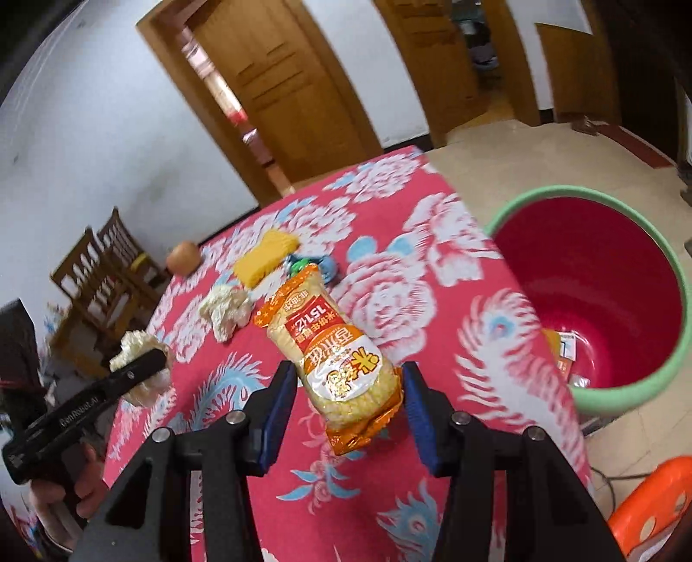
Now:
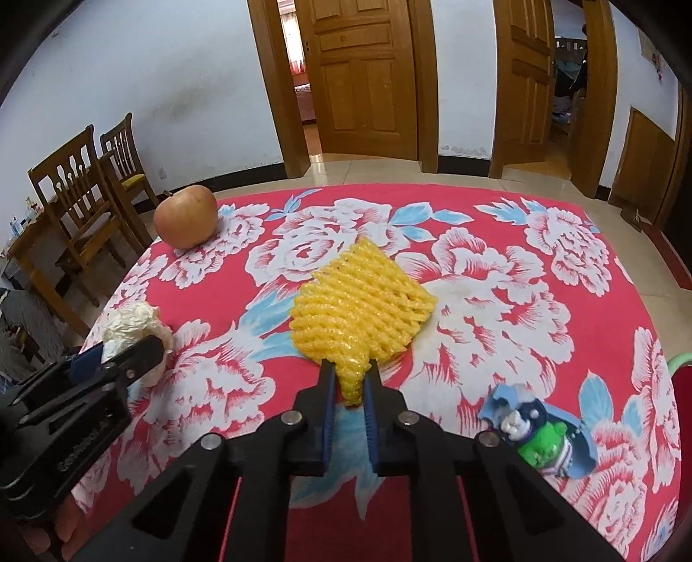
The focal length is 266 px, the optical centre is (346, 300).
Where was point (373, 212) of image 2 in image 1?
[269, 218]
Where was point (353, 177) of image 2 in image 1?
hidden
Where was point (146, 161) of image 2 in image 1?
[145, 242]
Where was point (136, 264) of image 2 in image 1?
[164, 296]
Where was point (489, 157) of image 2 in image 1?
[427, 131]
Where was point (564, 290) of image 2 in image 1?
[358, 206]
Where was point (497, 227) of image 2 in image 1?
[329, 194]
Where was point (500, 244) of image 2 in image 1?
[326, 202]
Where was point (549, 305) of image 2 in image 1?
[342, 218]
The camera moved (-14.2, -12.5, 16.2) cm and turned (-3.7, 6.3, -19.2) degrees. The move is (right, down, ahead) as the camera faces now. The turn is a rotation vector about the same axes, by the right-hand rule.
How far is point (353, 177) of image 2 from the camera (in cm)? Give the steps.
Match in image 1: hidden, so can't triangulate
Depth ≈ 153.4 cm
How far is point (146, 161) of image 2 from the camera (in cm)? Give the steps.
Match in image 1: (145, 242)
Lens distortion: too large to triangulate
Depth ≈ 150.5 cm
